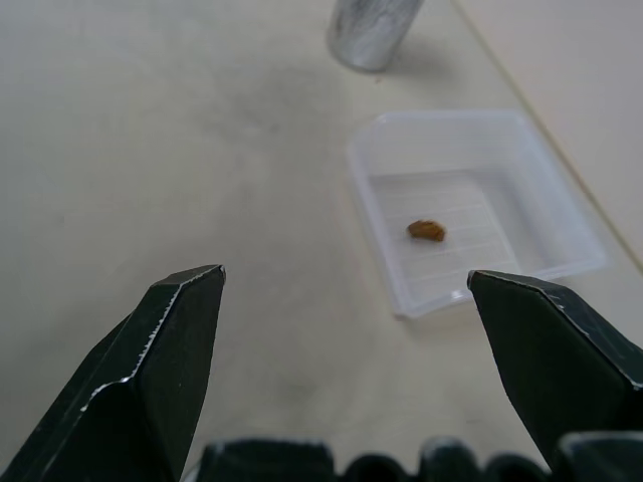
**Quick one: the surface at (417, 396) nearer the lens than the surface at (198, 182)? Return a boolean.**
True

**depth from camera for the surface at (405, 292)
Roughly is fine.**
20 centimeters.

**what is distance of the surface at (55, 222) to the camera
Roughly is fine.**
18 centimeters.

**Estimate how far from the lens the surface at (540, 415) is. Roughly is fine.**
7 centimeters.

